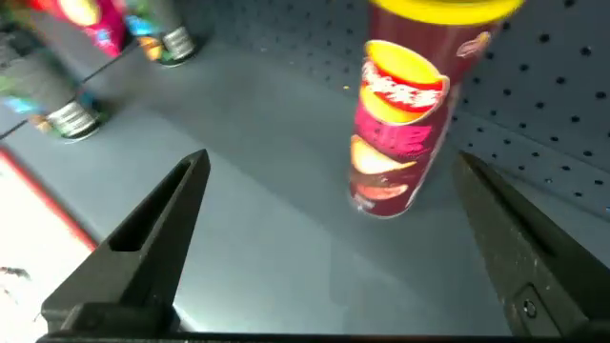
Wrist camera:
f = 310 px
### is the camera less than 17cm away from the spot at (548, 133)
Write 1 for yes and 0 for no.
0

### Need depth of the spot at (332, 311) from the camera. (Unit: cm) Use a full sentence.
The spot at (332, 311) appears at a camera distance of 24.8cm.

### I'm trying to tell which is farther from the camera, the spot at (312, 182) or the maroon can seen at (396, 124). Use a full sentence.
Of the spot at (312, 182) and the maroon can seen at (396, 124), the more remote from the camera is the spot at (312, 182).

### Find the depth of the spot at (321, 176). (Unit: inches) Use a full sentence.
The estimated depth of the spot at (321, 176) from the camera is 12.3in.

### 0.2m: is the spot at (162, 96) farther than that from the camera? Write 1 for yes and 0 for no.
1

